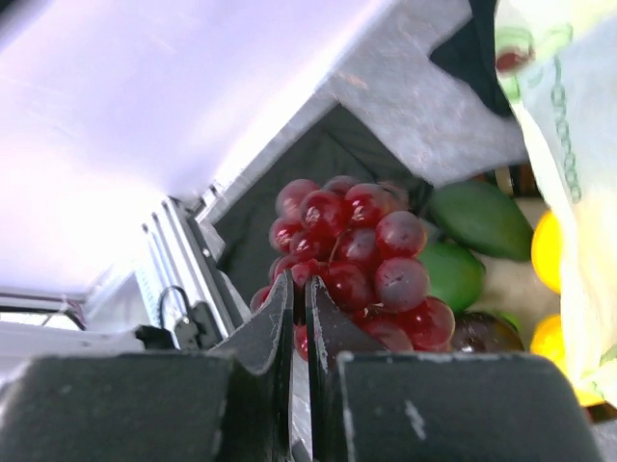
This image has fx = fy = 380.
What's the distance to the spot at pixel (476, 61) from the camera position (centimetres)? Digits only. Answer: 39.5
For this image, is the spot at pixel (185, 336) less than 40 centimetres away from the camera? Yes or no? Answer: no
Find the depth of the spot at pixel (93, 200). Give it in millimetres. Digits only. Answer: 592
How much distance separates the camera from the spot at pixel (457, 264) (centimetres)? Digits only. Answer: 31.5
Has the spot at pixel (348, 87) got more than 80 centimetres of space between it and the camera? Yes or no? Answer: no
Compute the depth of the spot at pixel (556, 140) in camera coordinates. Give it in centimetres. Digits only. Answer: 22.1
